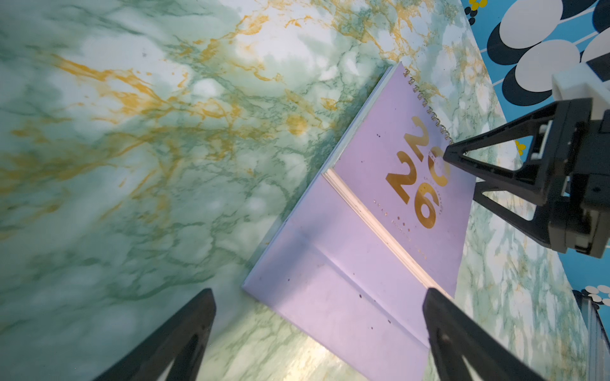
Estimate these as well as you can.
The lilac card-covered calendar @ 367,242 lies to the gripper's right.
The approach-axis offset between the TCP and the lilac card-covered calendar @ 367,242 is 5 cm.
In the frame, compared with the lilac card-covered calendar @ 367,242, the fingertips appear lower.
